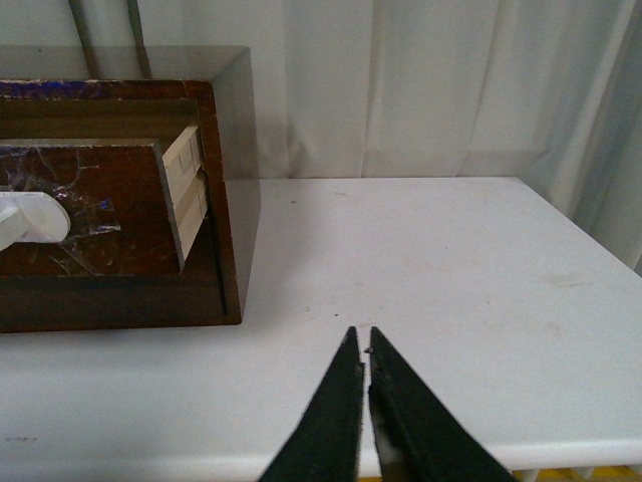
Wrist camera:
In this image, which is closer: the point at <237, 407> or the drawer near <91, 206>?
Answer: The drawer near <91, 206>
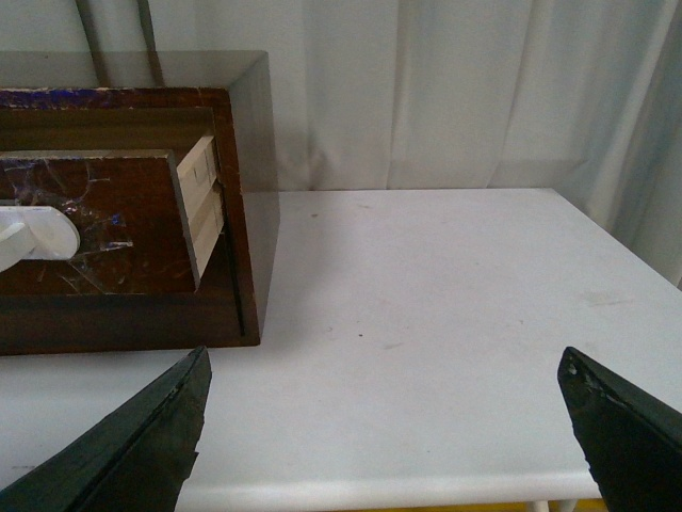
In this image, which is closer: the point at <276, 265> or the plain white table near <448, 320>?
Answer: The plain white table near <448, 320>
